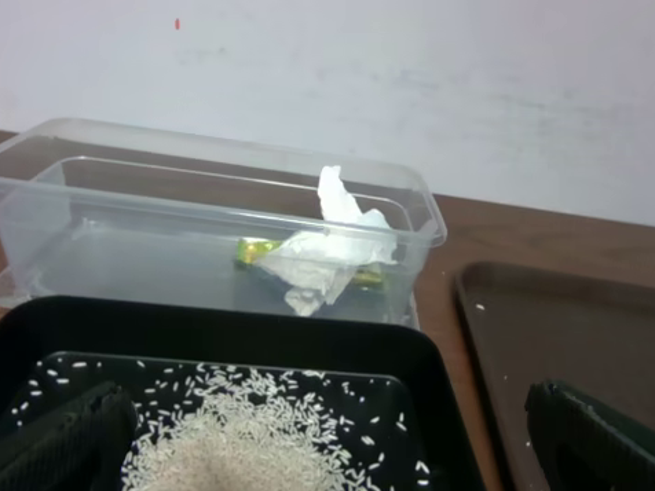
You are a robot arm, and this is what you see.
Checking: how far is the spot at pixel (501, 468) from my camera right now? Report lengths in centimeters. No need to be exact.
28
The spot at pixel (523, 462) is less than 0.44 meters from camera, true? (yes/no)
Yes
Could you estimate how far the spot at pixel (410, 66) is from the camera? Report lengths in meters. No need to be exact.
0.55
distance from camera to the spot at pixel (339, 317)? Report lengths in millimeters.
343
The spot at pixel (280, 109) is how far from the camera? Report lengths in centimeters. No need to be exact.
58
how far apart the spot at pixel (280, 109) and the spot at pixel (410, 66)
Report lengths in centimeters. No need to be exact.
17
